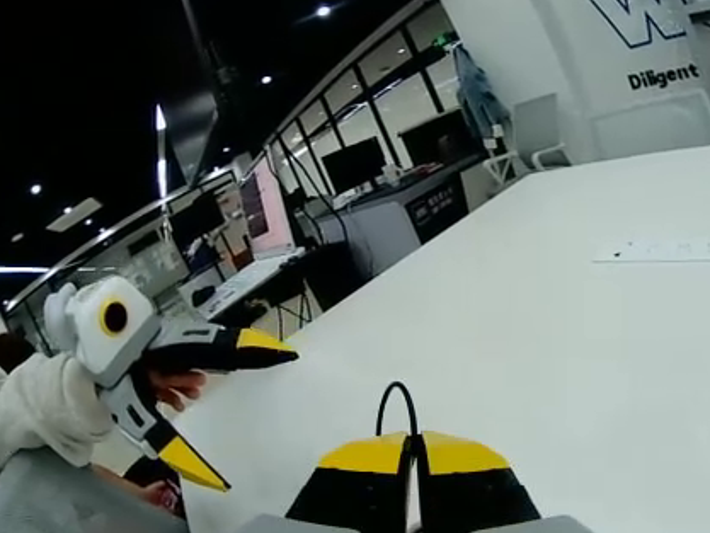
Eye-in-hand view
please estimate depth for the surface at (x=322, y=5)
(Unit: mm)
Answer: 2927 millimetres
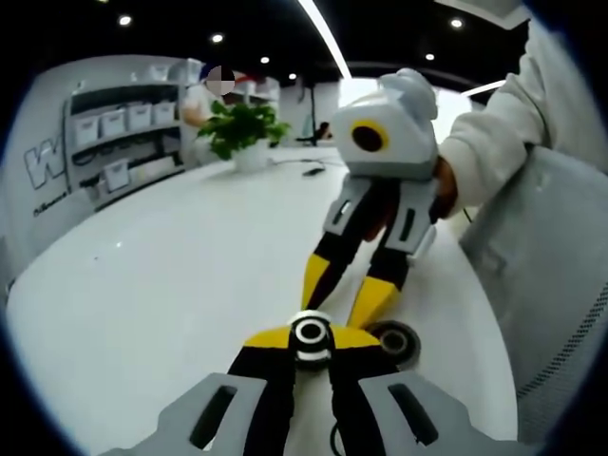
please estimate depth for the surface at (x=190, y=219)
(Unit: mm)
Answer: 347 millimetres
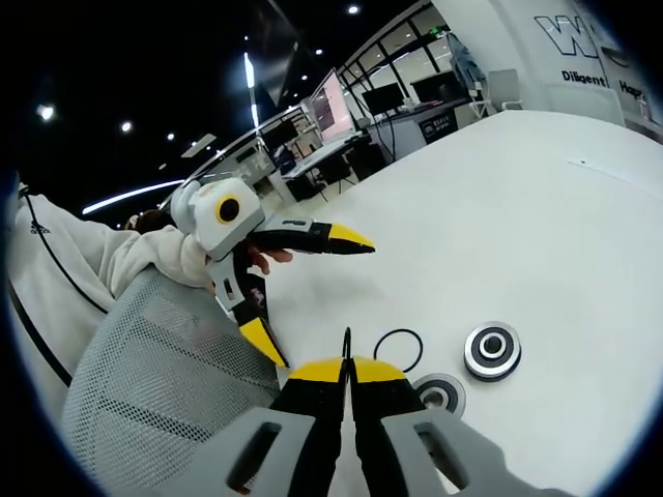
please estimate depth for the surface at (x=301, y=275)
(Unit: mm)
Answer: 344 millimetres
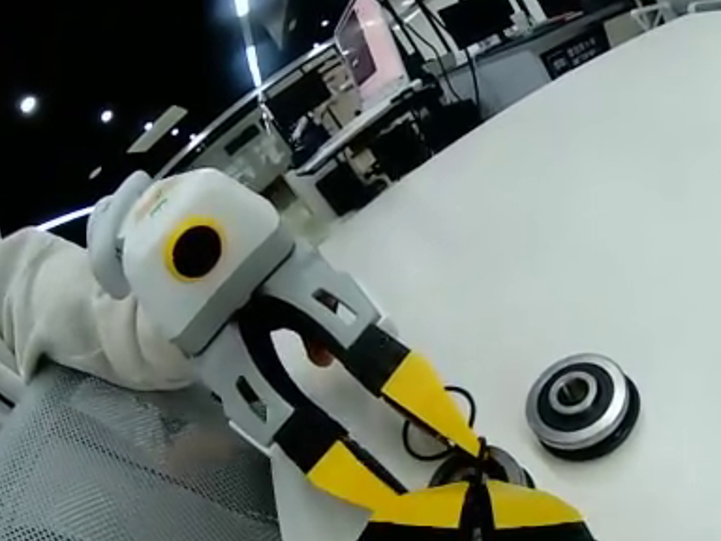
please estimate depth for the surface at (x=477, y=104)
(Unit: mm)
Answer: 2399 millimetres
